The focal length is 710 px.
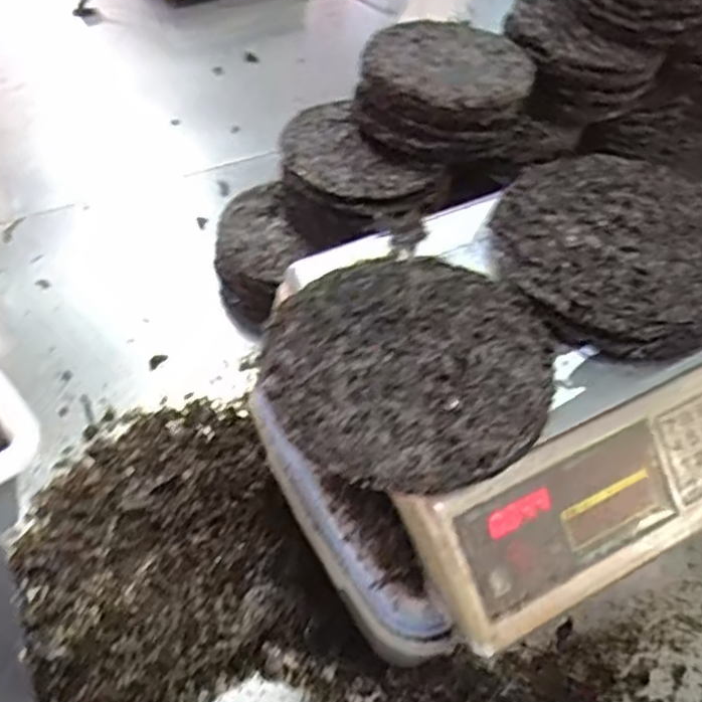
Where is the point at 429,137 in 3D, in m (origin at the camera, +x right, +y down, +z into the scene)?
(0.092, -0.249, 0.836)

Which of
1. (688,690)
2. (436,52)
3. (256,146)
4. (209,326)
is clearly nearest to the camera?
(688,690)

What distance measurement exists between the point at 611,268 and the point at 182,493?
1.559 ft

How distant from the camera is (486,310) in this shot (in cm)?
55.0

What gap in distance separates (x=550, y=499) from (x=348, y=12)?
120.7 centimetres

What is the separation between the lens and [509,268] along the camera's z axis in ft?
1.873

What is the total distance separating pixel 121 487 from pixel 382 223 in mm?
396

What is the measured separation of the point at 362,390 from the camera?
0.500 meters

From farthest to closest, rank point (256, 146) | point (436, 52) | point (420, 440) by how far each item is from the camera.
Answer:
point (256, 146), point (436, 52), point (420, 440)

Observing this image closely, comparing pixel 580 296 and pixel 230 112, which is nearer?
pixel 580 296

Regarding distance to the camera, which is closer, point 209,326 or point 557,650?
point 557,650

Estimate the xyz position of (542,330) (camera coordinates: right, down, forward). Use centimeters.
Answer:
(14.4, -1.5, 54.1)

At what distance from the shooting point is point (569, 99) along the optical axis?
0.927 metres

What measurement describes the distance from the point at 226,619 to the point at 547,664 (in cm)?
30.6

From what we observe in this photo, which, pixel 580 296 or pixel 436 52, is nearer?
pixel 580 296

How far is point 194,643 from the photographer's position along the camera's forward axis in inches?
25.92

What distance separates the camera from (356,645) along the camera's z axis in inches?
26.24

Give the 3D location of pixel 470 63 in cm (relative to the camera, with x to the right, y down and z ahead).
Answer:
(14.4, -34.7, 87.2)

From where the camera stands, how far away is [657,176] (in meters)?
0.646

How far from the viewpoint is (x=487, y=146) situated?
0.860 metres

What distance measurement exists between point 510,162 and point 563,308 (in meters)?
0.444

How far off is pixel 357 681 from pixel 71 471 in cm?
37.9

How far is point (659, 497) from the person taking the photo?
56.1 centimetres
